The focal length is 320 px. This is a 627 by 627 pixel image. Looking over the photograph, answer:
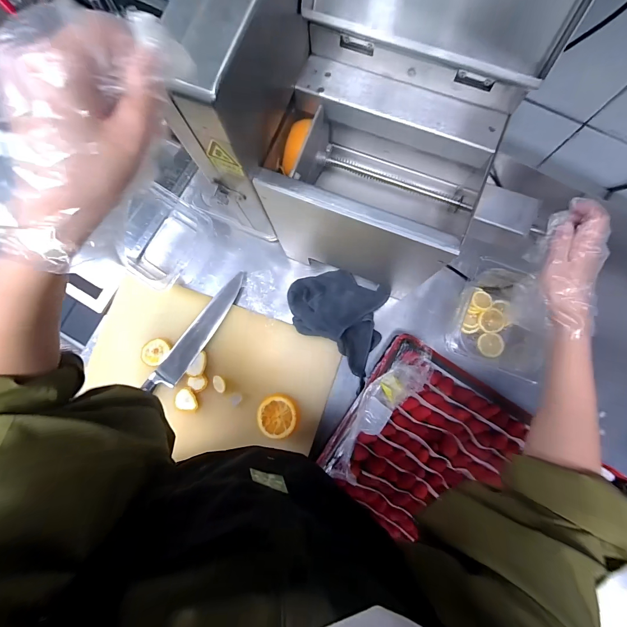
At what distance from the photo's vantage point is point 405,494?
1.690 feet

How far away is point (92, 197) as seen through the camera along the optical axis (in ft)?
0.591

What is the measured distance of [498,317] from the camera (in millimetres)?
569

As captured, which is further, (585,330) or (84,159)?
(585,330)

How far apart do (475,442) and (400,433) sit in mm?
120

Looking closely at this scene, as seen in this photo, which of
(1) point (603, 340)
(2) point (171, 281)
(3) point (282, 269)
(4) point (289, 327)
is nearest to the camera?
(2) point (171, 281)

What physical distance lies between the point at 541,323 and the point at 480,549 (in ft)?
0.833

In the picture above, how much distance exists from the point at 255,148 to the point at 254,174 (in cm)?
2.5

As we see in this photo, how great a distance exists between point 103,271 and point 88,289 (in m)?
0.046

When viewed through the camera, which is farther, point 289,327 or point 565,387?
point 289,327

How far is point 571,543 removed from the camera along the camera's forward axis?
283 mm

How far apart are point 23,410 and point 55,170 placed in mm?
194

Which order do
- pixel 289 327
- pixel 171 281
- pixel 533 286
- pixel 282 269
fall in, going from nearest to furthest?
pixel 533 286 < pixel 171 281 < pixel 289 327 < pixel 282 269

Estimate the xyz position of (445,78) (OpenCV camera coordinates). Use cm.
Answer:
(13.7, -24.4, 32.8)

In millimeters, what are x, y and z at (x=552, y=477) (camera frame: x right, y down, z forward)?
(241, 165, 319)

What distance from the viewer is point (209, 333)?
1.973ft

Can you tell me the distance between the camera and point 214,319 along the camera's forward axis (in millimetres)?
604

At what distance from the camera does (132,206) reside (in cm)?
58.9

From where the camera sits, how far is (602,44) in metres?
0.384

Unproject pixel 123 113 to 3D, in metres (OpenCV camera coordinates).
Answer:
(-0.106, -0.112, 0.177)

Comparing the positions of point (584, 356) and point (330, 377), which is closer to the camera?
point (584, 356)

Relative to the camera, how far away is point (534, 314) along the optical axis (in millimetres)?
389

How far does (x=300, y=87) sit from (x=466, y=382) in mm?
511
